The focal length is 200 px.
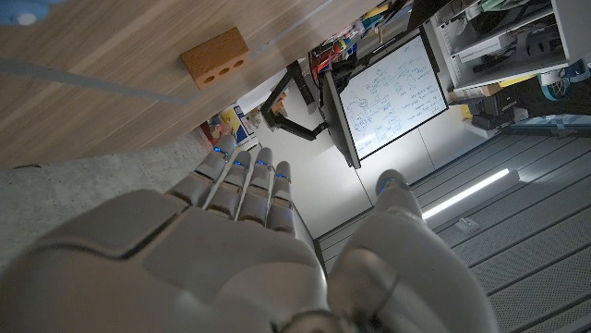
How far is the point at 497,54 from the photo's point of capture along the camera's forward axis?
185.4 centimetres

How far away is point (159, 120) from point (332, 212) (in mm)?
2383

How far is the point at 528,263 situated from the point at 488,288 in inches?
10.83

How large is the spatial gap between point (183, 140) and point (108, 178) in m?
0.415

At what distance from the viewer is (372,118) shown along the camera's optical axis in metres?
2.148

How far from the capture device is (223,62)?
32.1cm

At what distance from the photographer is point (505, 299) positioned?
117.2 centimetres

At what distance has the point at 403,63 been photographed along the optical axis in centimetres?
202.3

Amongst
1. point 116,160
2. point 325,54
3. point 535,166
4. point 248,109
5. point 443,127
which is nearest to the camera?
point 116,160

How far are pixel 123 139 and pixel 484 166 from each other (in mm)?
2930

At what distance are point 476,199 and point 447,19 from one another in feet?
5.050

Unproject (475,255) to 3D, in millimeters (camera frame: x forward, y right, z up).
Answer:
(1461, 1311, -556)

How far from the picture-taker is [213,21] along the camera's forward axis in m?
0.283

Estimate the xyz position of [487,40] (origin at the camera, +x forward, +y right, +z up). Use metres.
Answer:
(1.743, 1.666, 1.031)

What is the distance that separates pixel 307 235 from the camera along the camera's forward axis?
2553 millimetres

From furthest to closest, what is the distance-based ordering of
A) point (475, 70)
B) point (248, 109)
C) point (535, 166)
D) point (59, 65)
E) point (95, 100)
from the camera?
point (475, 70) > point (535, 166) > point (248, 109) > point (95, 100) > point (59, 65)

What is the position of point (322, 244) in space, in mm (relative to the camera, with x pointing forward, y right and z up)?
(2546, 389, -842)

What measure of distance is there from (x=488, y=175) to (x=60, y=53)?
9.255ft

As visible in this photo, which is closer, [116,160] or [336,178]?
[116,160]

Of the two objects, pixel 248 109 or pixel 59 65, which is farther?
pixel 248 109

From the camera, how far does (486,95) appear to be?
6.379 ft

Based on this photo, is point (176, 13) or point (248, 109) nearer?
point (176, 13)

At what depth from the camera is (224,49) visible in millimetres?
321
